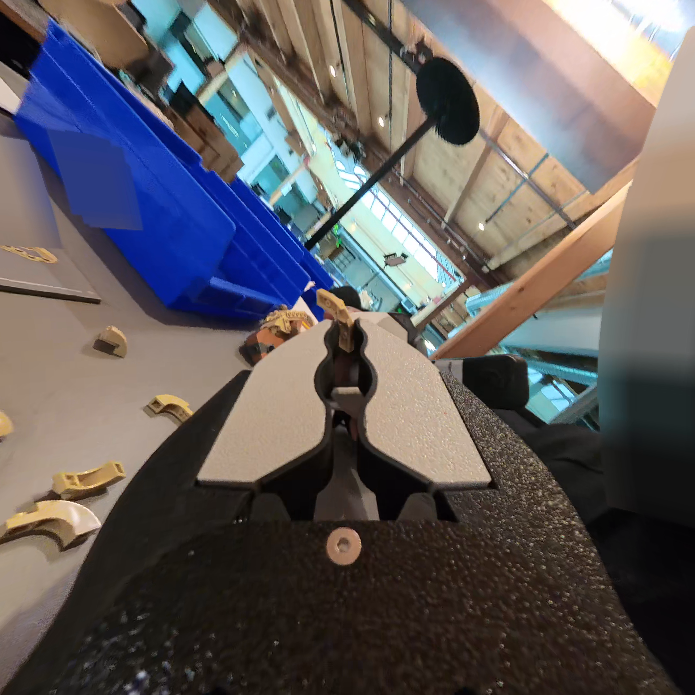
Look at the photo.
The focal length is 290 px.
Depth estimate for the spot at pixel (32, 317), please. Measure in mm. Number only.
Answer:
161
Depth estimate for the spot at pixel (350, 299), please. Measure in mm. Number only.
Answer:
267
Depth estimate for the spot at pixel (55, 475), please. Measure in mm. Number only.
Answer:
110
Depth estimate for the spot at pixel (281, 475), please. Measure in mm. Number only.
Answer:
64
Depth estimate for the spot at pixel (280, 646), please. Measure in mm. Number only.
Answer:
39
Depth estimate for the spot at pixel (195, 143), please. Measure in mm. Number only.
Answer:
2185
